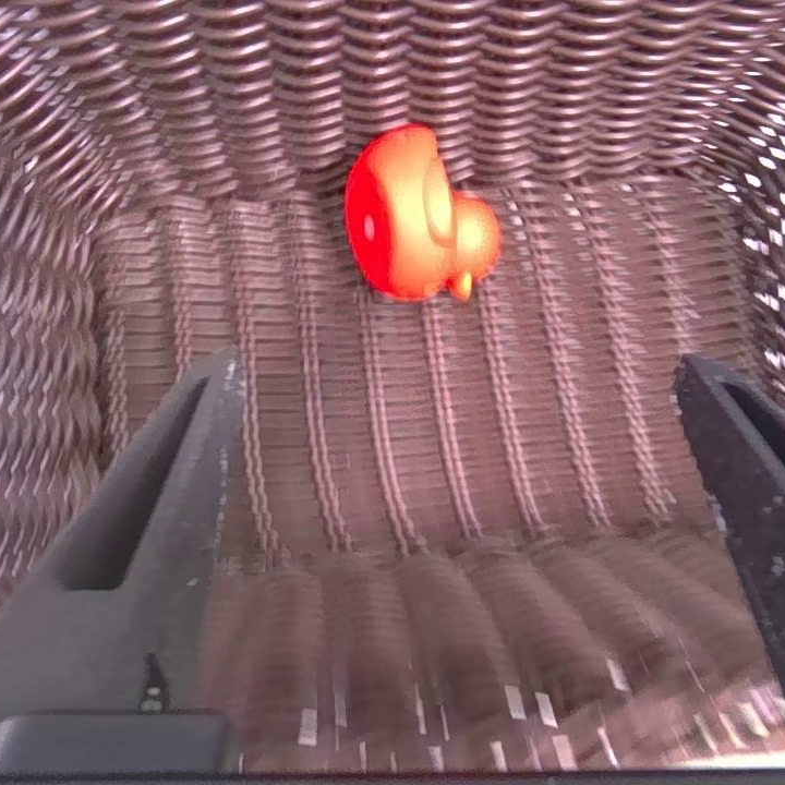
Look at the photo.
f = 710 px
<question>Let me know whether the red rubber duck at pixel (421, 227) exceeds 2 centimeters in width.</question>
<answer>Yes.</answer>
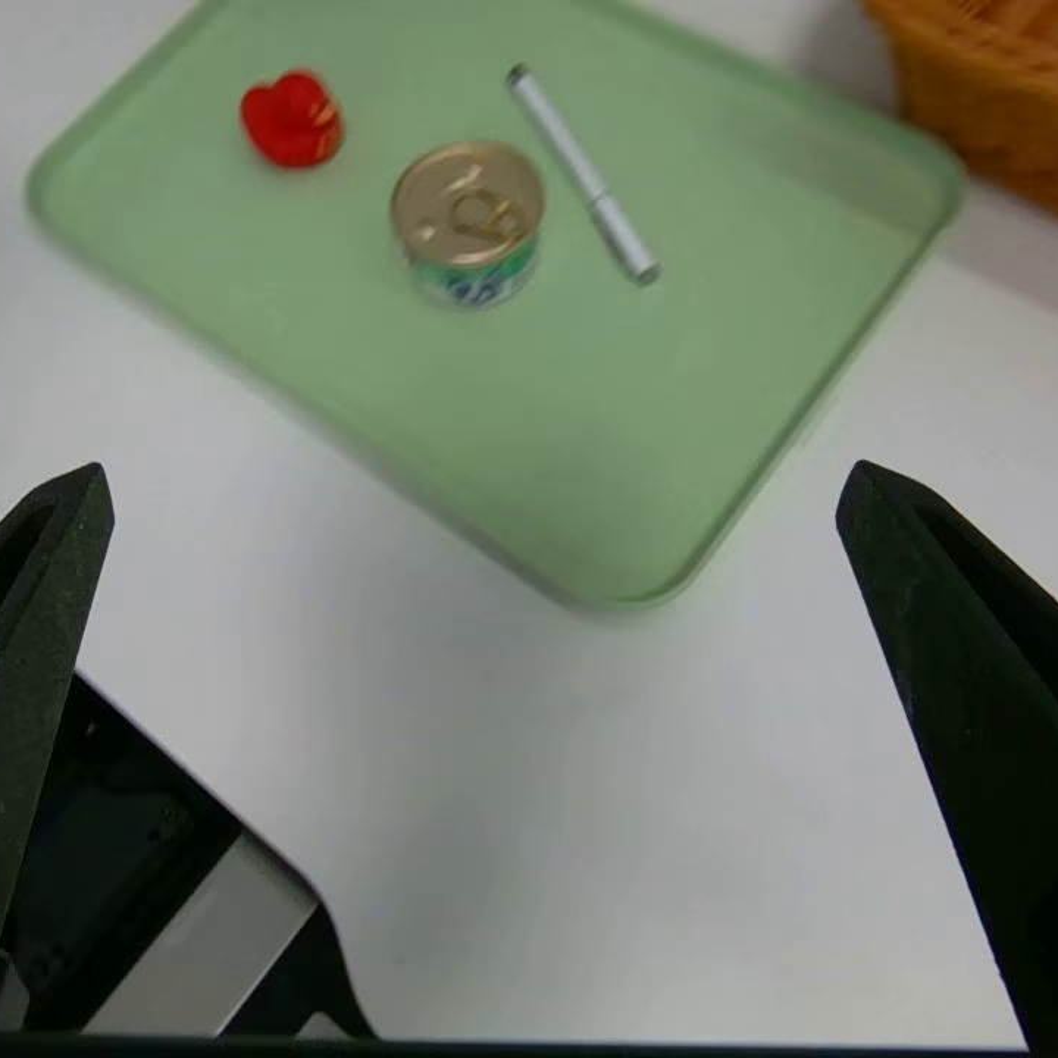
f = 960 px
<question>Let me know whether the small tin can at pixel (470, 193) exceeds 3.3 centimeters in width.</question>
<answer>Yes.</answer>
